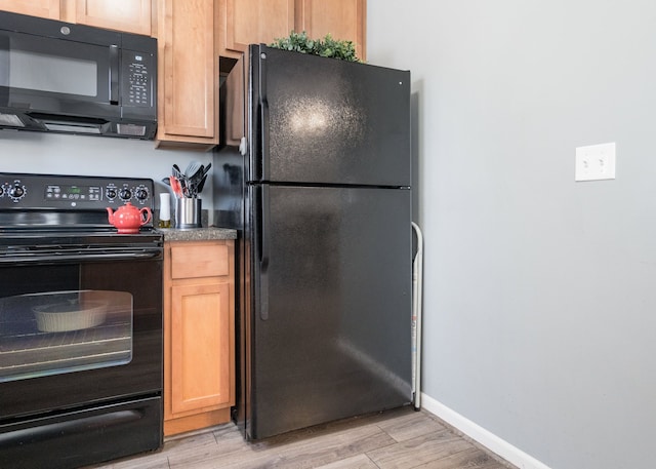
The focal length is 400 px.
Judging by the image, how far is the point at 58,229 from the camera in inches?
72.1

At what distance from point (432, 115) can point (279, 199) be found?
2.90ft

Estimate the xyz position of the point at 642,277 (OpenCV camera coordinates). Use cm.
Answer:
(91, 13, 117)

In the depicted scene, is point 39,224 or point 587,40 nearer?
point 587,40

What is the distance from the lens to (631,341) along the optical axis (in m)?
1.20

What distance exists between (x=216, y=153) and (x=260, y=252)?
826mm

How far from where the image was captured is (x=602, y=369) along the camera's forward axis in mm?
1271

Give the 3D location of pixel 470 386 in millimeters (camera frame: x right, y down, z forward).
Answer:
(620, 658, 1749)

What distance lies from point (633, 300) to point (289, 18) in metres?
1.98

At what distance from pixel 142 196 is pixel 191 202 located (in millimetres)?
263

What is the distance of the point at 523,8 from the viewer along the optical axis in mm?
1500

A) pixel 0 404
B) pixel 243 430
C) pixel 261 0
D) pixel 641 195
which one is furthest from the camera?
pixel 261 0

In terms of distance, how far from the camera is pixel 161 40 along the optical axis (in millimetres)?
1870

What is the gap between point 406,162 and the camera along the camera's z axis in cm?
187

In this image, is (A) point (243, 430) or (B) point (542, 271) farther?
(A) point (243, 430)

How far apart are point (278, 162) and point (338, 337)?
781mm

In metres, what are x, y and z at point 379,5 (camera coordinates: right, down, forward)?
(0.29, -1.29, 2.28)

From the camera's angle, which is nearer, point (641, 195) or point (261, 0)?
point (641, 195)

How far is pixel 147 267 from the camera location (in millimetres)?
1587

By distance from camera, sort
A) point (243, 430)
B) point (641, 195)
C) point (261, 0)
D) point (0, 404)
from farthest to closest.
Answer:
1. point (261, 0)
2. point (243, 430)
3. point (0, 404)
4. point (641, 195)

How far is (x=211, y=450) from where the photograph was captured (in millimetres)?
1654

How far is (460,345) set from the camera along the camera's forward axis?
5.91ft

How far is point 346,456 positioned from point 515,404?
686 millimetres
